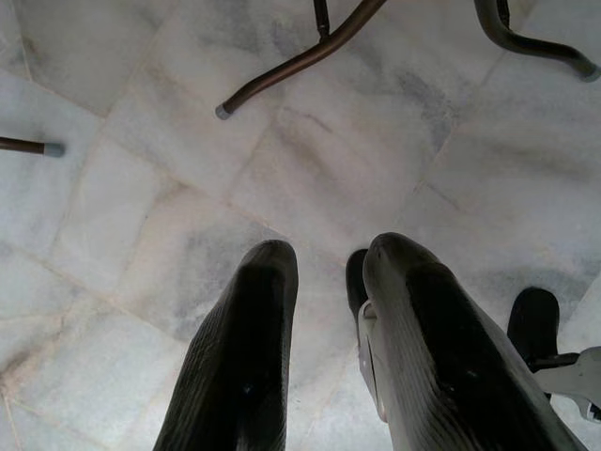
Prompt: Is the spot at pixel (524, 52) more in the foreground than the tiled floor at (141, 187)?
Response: Yep.

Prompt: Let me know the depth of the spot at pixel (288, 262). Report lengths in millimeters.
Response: 88 millimeters.

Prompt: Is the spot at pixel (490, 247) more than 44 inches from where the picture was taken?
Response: Nope.

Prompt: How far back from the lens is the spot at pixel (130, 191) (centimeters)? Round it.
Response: 71 centimeters.

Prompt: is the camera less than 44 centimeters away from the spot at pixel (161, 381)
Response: Nope.

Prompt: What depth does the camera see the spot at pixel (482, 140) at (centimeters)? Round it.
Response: 67 centimeters.

